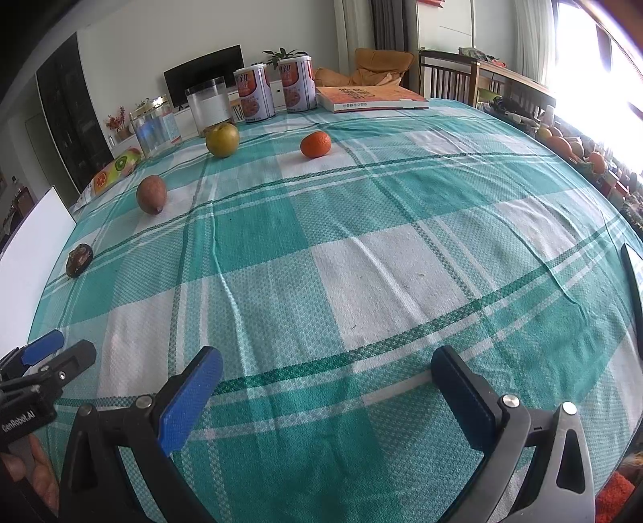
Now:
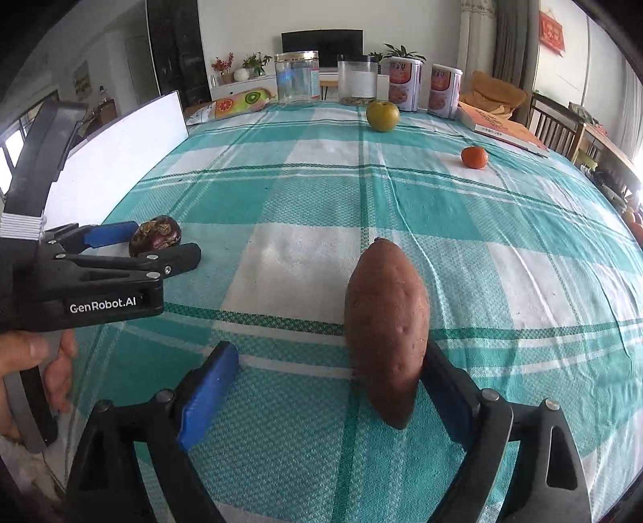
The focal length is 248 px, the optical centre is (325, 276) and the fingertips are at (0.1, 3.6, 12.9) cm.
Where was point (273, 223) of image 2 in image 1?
[118, 307]
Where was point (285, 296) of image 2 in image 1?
[126, 376]
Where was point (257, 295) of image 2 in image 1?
[111, 380]
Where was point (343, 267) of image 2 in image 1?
[160, 336]
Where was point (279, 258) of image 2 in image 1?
[121, 342]
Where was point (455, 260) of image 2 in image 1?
[264, 289]
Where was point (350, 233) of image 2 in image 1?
[167, 297]
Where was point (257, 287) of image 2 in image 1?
[110, 374]
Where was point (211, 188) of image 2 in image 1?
[85, 282]
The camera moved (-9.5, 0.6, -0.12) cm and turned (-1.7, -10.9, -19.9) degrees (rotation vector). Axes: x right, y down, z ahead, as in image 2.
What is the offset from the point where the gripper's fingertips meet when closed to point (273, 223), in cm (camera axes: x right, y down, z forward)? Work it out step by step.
Same point in image 1: (118, 307)
Lens distortion: too large to triangulate
Estimated depth ≈ 17.6 cm
Right of the camera ≈ -3.8 cm
Down from the camera ≈ -3.9 cm
From the fingertips = (right, down, depth) − fingertips = (-3.8, -3.9, 17.6) − (0.1, 3.6, 12.9) = (-3.9, -7.5, 4.7) cm
Would closing now pinch that exact spot? no
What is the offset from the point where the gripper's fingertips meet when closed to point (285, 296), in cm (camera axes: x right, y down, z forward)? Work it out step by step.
Same point in image 1: (126, 376)
Lens distortion: too large to triangulate
Estimated depth ≈ 13.5 cm
Right of the camera = (x − centre x) × depth / focal length = (285 − 325) × 13.5 / 248 = -2.2 cm
Down from the camera = (y − centre y) × depth / focal length = (296 − 276) × 13.5 / 248 = 1.1 cm
From the fingertips = (right, down, depth) − fingertips = (-2.2, 1.1, 13.5) − (0.1, 3.6, 12.9) = (-2.3, -2.5, 0.6) cm
Would closing now pinch that exact spot? no
